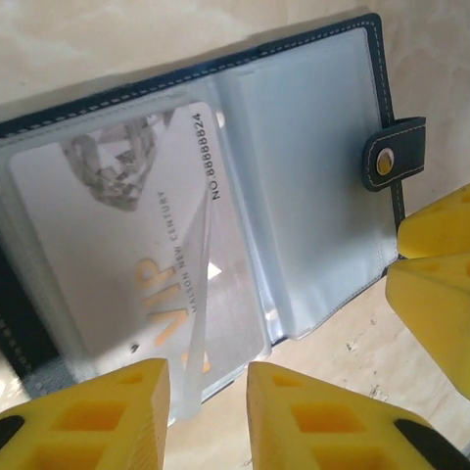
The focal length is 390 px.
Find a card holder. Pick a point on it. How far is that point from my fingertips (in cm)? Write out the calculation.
Where the fingertips would meet: pixel (209, 378), depth ≈ 9.4 cm
Card holder: pixel (298, 157), depth ≈ 12.9 cm
Ahead = object depth - fingertip depth = 12.9 - 9.4 = 3.5 cm
Right of the fingertips ≈ 3.0 cm
Down from the fingertips ≈ -6.1 cm
Straight-line distance = √(ahead² + right² + down²) = √(3.5² + 3.0² + (-6.1)²) = 7.6 cm
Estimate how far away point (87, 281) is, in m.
0.099
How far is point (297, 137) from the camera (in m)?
0.128
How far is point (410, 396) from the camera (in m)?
0.214
